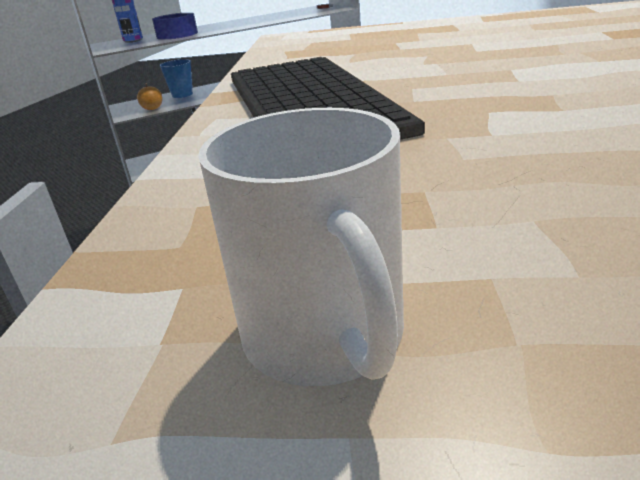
Q: Depth-wise, which is further back, the spot at (x=69, y=72) or the spot at (x=290, y=223)?
A: The spot at (x=69, y=72)
Q: Is it the spot at (x=321, y=266) or the spot at (x=84, y=413) that's farther from the camera?
A: The spot at (x=84, y=413)
Q: Depth reading at the spot at (x=164, y=280)?
A: 30.8 cm
